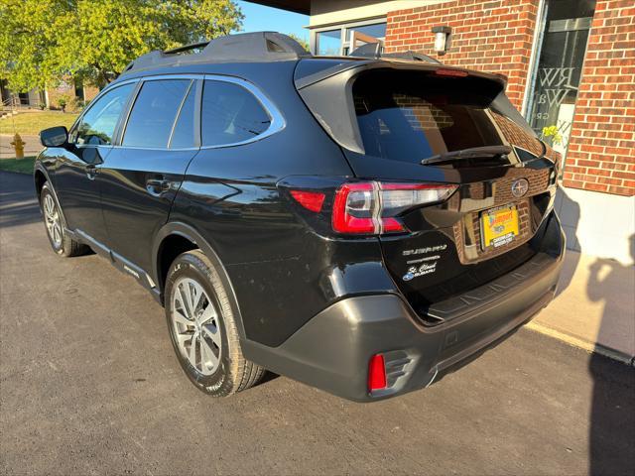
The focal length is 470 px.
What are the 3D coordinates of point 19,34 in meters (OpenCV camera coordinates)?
(-11.34, -7.75, 17.69)

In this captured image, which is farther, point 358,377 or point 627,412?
point 627,412

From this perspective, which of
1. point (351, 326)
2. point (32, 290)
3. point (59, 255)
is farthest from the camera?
point (59, 255)

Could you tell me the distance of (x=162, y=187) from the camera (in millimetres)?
2807

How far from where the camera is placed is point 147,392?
2.80 metres

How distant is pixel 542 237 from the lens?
2.85 metres

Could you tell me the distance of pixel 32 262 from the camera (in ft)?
16.5

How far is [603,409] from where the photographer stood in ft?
9.01

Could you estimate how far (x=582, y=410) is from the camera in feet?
8.95

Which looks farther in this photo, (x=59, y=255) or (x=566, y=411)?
(x=59, y=255)

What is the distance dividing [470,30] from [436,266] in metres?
5.57

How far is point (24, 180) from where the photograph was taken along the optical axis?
10.6m

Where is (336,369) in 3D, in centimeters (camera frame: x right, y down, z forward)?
(8, 55, 193)

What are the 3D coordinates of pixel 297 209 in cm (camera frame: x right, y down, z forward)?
(-9, -12, 197)

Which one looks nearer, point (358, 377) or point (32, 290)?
point (358, 377)

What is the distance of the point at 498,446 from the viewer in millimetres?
2395

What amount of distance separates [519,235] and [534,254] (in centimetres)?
29

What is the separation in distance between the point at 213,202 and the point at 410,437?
5.24ft

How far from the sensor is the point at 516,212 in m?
2.49

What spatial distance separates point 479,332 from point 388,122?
3.51ft

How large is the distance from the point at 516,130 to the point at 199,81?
1.90m

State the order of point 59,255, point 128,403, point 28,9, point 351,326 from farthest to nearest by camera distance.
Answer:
point 28,9 → point 59,255 → point 128,403 → point 351,326

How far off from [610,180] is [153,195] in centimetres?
507
